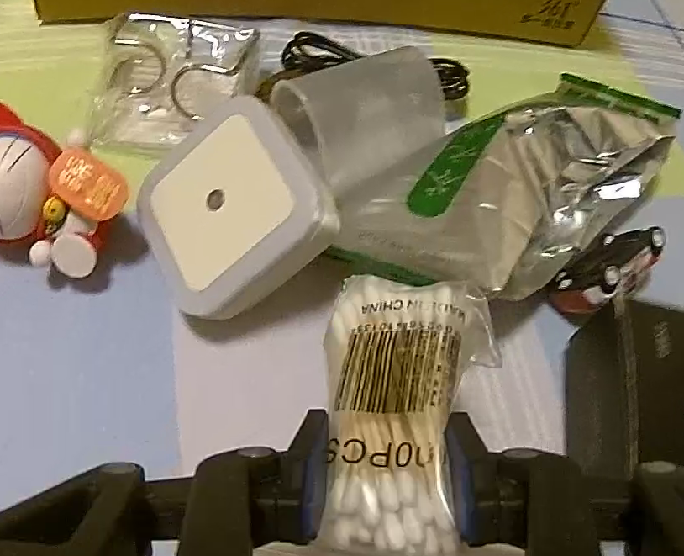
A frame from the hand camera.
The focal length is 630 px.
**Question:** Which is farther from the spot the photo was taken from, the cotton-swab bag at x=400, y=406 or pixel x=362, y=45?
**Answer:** Looks like pixel x=362, y=45.

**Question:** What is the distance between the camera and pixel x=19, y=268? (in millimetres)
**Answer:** Close to 224 mm.

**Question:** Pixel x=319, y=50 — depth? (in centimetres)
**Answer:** The depth is 29.4 cm.

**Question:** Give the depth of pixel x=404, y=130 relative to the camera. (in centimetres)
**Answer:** Close to 26.2 cm.

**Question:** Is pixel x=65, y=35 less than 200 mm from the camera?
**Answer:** no

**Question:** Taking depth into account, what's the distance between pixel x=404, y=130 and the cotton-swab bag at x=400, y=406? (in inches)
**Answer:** Around 6.0 in.

